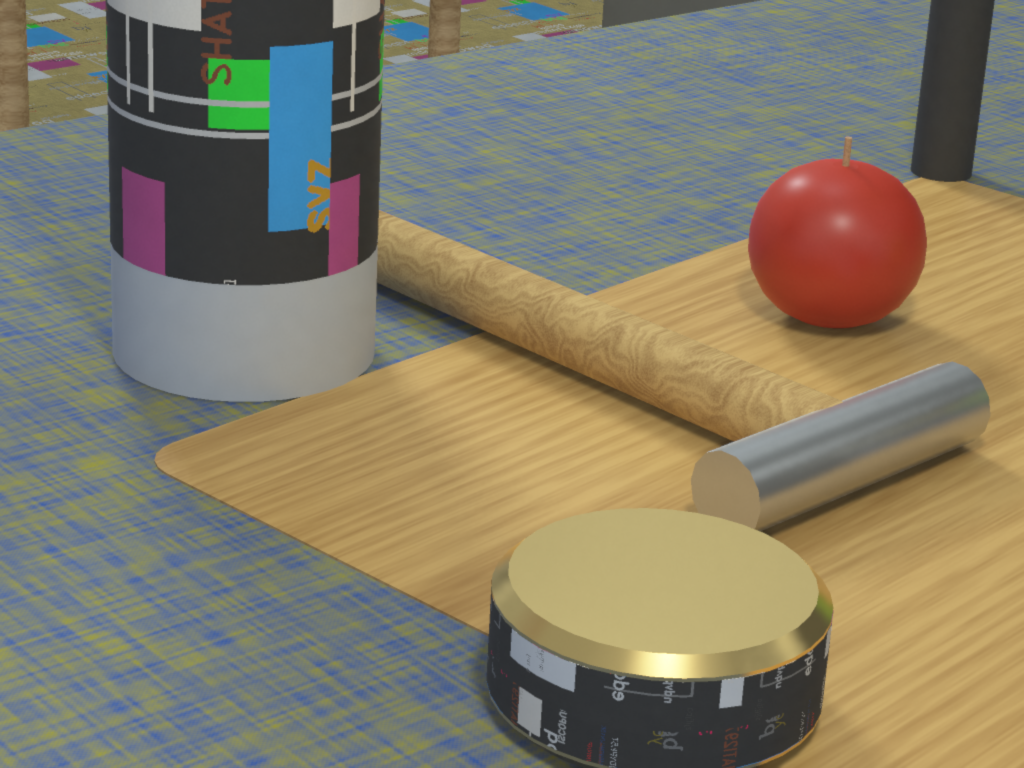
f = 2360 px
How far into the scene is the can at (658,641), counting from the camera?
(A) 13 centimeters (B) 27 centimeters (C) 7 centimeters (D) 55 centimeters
D
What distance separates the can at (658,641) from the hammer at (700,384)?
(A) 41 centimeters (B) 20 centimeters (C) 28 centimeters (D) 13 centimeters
B
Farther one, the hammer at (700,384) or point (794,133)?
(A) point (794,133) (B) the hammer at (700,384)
A
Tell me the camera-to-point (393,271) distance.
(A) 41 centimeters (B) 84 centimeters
B
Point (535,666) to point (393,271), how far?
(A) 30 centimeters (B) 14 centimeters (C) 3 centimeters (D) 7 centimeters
A
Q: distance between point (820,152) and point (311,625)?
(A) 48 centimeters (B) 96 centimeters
A
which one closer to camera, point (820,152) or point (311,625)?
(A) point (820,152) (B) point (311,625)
B
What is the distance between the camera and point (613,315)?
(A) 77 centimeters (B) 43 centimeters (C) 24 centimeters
A
